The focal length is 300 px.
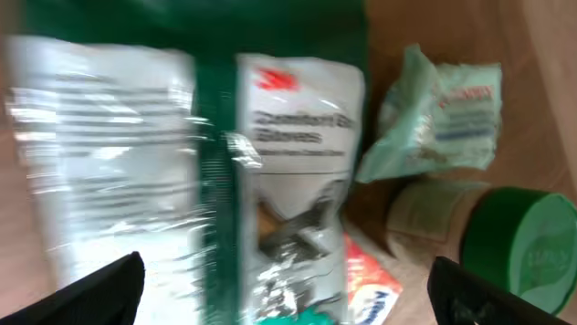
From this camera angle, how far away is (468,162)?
194 millimetres

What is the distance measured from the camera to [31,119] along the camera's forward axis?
0.097 metres

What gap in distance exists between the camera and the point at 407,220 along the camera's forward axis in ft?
0.595

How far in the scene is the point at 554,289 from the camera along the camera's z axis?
14.6cm

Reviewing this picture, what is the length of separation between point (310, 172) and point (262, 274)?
0.049 meters

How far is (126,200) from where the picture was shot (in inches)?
4.32

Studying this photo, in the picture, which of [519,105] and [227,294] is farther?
[519,105]

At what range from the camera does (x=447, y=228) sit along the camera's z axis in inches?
6.13

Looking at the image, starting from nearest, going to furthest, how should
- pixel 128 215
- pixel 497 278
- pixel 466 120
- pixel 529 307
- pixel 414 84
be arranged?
1. pixel 529 307
2. pixel 128 215
3. pixel 497 278
4. pixel 414 84
5. pixel 466 120

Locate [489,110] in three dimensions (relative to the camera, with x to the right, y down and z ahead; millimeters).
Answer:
(131, -34, 192)

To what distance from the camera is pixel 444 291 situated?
87 millimetres

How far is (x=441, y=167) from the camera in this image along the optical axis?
18.6 cm

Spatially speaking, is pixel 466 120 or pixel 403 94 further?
pixel 466 120

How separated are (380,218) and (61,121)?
0.183 metres

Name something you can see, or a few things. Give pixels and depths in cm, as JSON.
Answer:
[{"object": "glove pack", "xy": [272, 162], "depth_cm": 12.4}]

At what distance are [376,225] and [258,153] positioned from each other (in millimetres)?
118

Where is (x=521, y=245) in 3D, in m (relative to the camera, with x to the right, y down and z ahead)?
(0.105, 0.037, 0.133)
